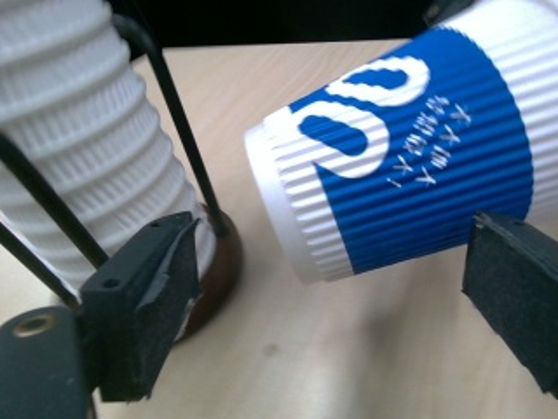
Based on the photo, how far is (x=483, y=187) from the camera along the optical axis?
0.314ft

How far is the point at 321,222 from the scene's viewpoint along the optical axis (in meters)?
0.102

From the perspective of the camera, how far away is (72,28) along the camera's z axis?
124 millimetres

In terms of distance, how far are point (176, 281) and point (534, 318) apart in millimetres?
75

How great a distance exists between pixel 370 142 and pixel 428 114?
16 mm

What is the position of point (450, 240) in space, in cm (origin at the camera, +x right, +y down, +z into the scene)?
(4.2, 0.7, 9.0)

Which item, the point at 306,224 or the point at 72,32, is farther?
the point at 72,32

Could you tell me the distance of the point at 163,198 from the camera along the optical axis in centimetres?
17.1

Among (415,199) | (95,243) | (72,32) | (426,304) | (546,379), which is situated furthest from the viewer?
(426,304)

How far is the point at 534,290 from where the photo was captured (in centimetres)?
7.0

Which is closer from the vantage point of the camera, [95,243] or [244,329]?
[95,243]

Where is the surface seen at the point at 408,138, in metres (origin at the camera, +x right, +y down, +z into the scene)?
(0.033, -0.018, 0.096)

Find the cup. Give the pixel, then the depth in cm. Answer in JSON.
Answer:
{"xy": [438, 131], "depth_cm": 9.5}

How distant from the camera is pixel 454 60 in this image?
0.319ft

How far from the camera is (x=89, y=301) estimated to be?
6.6 centimetres

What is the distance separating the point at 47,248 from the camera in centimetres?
15.7

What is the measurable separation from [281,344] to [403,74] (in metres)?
0.127
